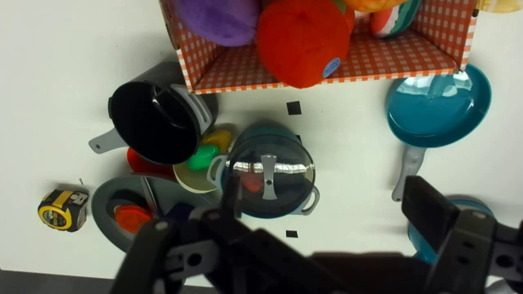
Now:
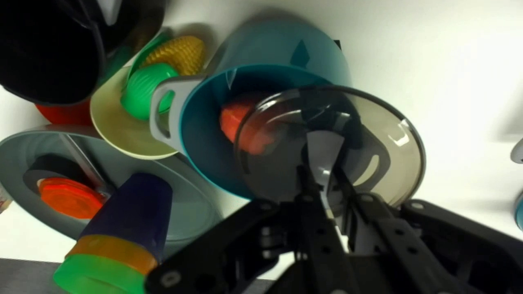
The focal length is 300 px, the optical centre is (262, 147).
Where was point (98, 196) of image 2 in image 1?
[152, 217]
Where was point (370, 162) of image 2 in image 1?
[310, 195]
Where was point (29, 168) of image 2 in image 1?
[111, 198]
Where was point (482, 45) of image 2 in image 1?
[367, 141]
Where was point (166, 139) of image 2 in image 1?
[213, 181]
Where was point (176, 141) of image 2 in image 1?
[217, 182]
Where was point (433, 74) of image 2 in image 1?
[347, 153]
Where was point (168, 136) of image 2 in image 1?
[214, 180]
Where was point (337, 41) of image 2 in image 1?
[298, 136]
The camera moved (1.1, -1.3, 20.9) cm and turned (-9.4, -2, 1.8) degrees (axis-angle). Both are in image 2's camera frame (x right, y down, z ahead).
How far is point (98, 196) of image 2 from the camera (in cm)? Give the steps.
Match in image 1: (152, 217)
Lens distortion: small
Without the rotation = (152, 217) rotated by (9.4, 2, -1.8) degrees = (168, 169)
Parallax in x = 168 - 98 = 70 px
Pixels from centre = 168 - 262 = -94 px
Depth = (focal length * move right - pixels from centre * move ahead) / parallax = (300 * 1.1 - (-94) * 20.9) / 70 = (330 - (-1964.6)) / 70 = 2294.6 / 70 = 32.8 cm
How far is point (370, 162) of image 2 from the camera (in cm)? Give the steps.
Match in image 1: (310, 195)
Lens distortion: small
Without the rotation = (310, 195) rotated by (9.4, 2, -1.8) degrees = (321, 144)
Parallax in x = 321 - 370 = -49 px
Pixels from centre = 321 - 262 = 59 px
Depth = (focal length * move right - pixels from centre * move ahead) / parallax = (300 * 1.1 - 59 * 20.9) / (-49) = (330 - 1233.1) / (-49) = -903.1 / (-49) = 18.4 cm
